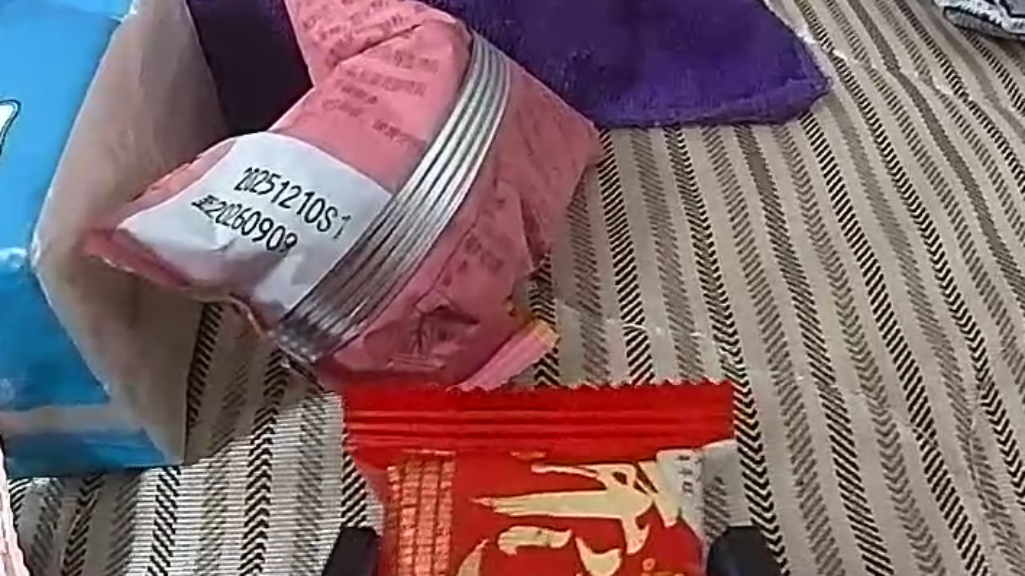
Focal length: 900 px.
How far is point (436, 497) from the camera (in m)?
0.111
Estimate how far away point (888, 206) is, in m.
0.179
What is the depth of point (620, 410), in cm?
12.2
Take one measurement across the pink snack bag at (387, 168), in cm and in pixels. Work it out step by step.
Actual span ~ 5.4 cm
Opposite edges: (286, 352), (466, 27)
Apparent span = sqrt((466 - 286)**2 + (352 - 27)**2) = 372 px
